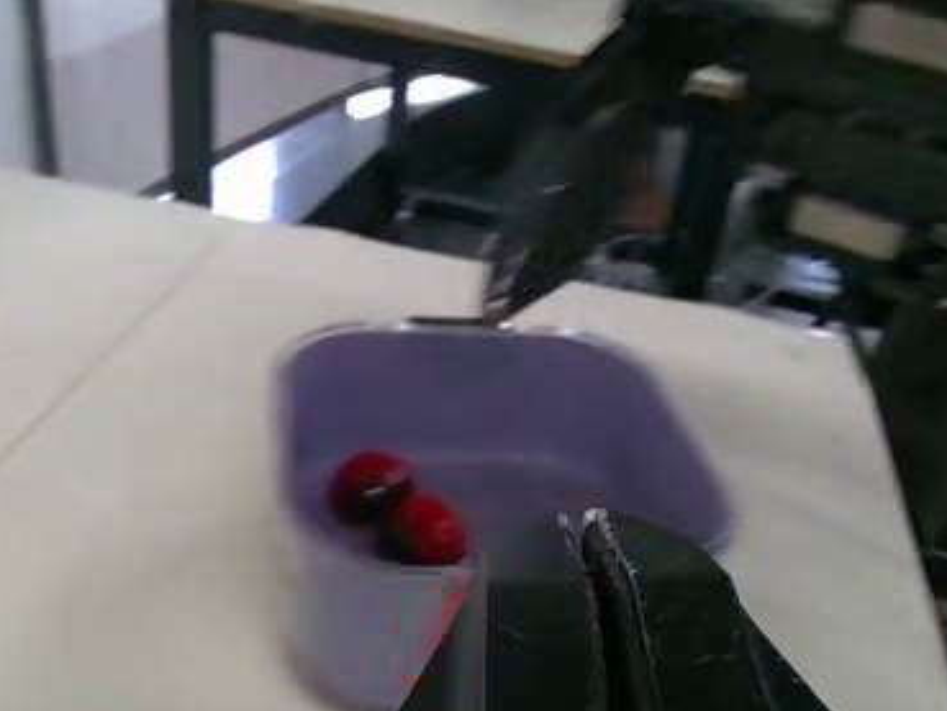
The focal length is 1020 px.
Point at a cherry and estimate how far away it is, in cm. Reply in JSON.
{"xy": [370, 483], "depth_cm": 37.1}
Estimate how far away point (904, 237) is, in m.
0.177
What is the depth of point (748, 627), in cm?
7.1
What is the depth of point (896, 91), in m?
0.167
